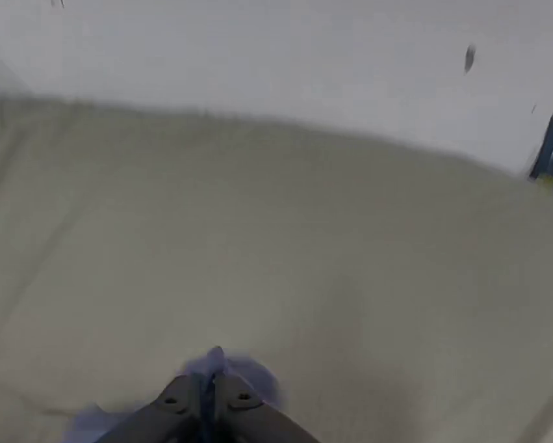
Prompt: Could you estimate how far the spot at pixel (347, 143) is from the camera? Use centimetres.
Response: around 70.4cm

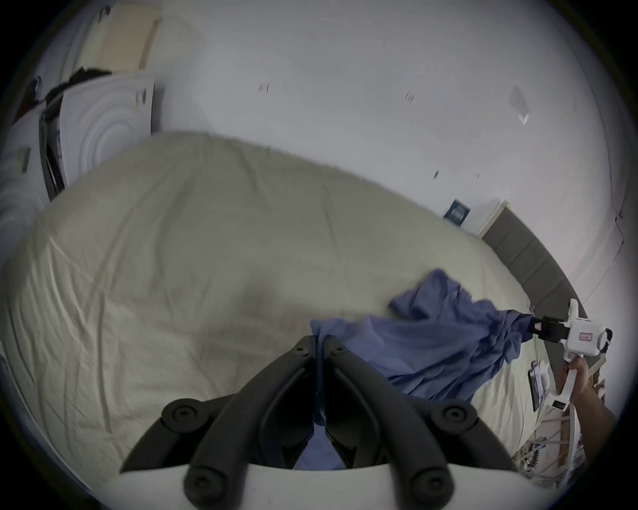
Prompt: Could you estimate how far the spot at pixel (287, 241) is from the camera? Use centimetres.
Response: around 32.9cm

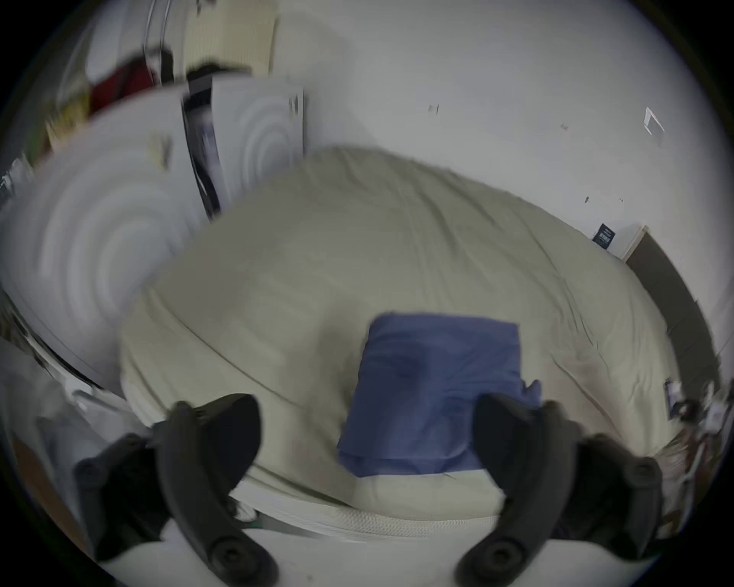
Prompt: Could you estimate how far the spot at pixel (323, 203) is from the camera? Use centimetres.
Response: around 48.3cm

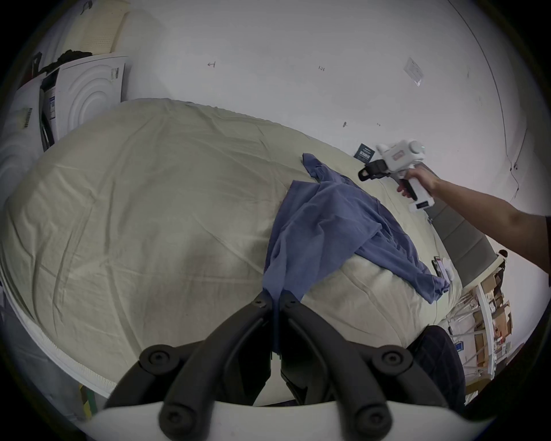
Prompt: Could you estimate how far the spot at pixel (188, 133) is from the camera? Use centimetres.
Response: around 40.5cm

